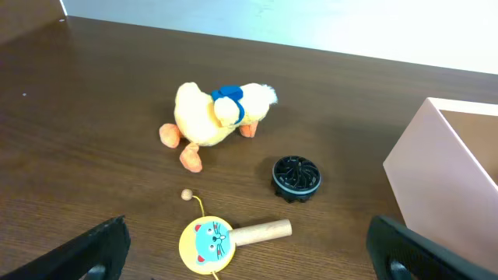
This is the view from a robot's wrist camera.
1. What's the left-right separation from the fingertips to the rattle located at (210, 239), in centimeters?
3.4cm left.
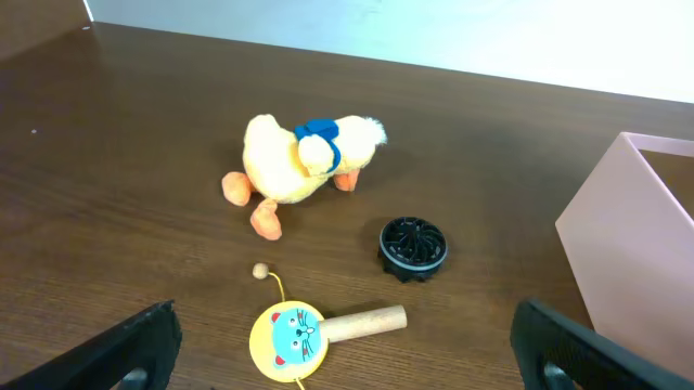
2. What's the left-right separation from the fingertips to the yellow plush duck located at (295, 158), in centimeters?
4.2cm left.
